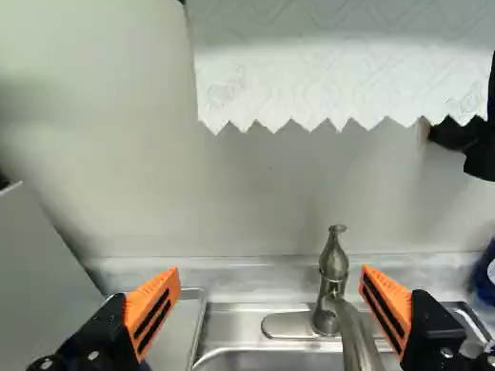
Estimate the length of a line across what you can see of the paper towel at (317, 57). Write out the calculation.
Real size: about 20.1 cm
Endpoints: (194, 57), (491, 57)
Apparent size = 491 - 194 = 297 px
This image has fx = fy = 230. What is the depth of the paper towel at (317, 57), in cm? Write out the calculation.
Distance from the camera = focal length * real size / apparent size = 230 * 20.1 / 297 = 15.6 cm
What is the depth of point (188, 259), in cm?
50.8
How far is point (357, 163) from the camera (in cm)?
38.1
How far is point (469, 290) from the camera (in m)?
0.493
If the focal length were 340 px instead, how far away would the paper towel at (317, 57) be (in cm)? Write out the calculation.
Distance from the camera = focal length * real size / apparent size = 340 * 20.1 / 297 = 23.0 cm
